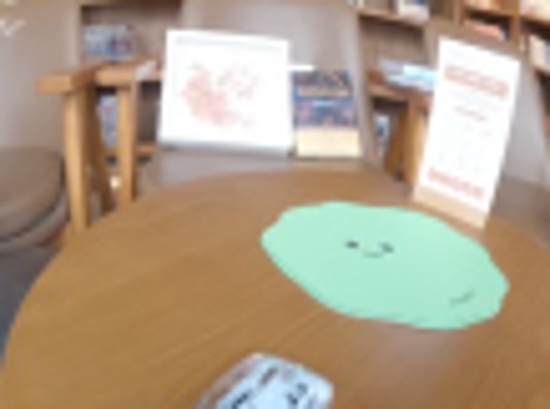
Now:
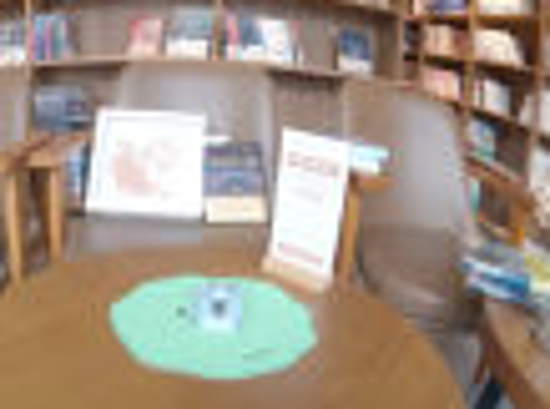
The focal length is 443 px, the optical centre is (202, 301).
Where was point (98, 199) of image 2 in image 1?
[172, 128]
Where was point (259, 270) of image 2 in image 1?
[410, 200]
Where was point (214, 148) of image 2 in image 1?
[299, 76]
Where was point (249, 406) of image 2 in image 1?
[482, 364]
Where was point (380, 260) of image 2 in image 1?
hidden
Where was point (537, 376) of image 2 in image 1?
out of view
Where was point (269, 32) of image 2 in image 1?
out of view
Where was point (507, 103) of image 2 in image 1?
out of view
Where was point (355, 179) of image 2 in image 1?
hidden
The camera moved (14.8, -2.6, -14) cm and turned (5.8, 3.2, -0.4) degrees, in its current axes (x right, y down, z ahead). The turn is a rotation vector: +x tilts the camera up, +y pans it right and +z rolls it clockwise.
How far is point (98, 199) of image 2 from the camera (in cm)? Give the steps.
Match in image 1: (172, 128)
Lens distortion: too large to triangulate
Depth ~ 108.4 cm
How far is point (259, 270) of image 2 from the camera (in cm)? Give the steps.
Match in image 1: (410, 200)
Lens distortion: too large to triangulate
Depth ~ 67.4 cm
